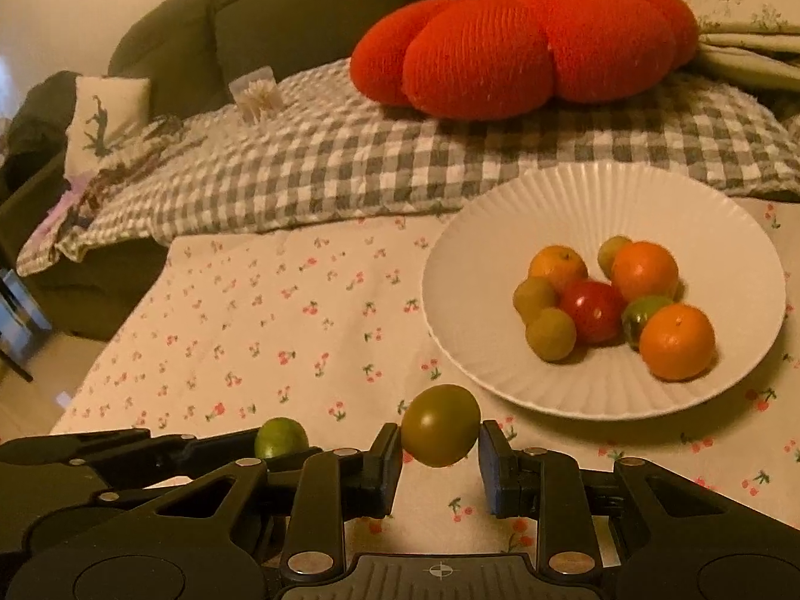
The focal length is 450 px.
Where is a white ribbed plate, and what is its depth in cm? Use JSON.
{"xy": [576, 205], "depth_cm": 29.9}
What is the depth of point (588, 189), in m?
0.30
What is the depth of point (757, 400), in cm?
18.9
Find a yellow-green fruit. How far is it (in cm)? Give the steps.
Location: (553, 334)
Endpoints: (536, 353), (570, 316)
Apparent size = sqrt((570 - 536)^2 + (353 - 316)^2) = 50 px
Actual size: about 2.5 cm
Distance = focal length * actual size / apparent size = 450 * 2.5 / 50 = 22.5 cm
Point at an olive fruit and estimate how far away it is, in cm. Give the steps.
Location: (443, 418)
Endpoints: (441, 384), (441, 467)
Apparent size = 467 - 384 = 83 px
Actual size: about 2.7 cm
Distance = focal length * actual size / apparent size = 450 * 2.7 / 83 = 14.6 cm
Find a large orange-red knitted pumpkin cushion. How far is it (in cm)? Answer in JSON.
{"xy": [596, 37], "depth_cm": 27.6}
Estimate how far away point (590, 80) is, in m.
0.30
